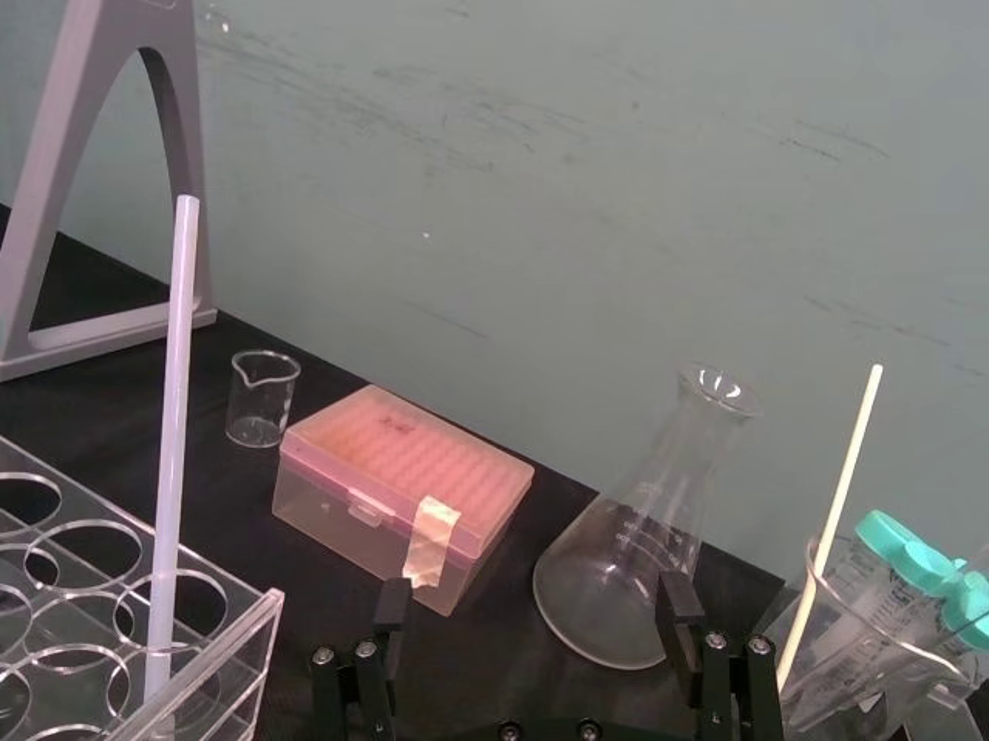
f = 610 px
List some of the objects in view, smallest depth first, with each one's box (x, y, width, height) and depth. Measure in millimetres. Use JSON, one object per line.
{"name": "small glass beaker", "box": [757, 537, 221, 204], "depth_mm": 275}
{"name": "white plastic rod", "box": [777, 364, 107, 328], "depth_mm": 282}
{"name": "pink pipette tip box", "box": [274, 386, 259, 228], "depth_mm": 301}
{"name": "glass Erlenmeyer flask", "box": [533, 364, 226, 306], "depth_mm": 303}
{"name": "grey plastic stand", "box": [0, 0, 216, 381], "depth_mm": 313}
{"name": "small glass beaker", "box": [226, 349, 75, 99], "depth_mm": 352}

